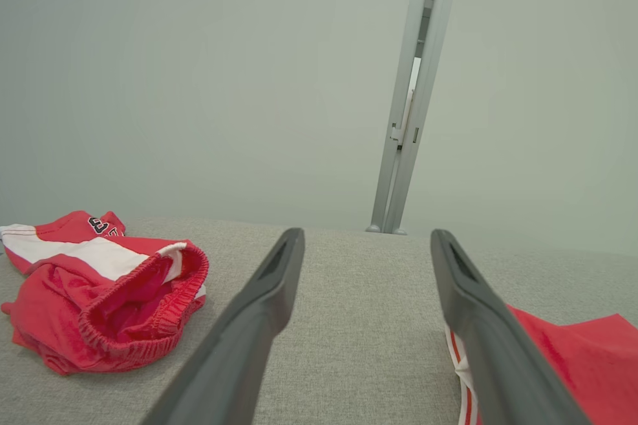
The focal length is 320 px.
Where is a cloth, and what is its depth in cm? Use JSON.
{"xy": [112, 292], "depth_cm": 21.4}
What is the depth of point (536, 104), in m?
0.734
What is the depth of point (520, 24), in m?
0.661
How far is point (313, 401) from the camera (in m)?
0.230
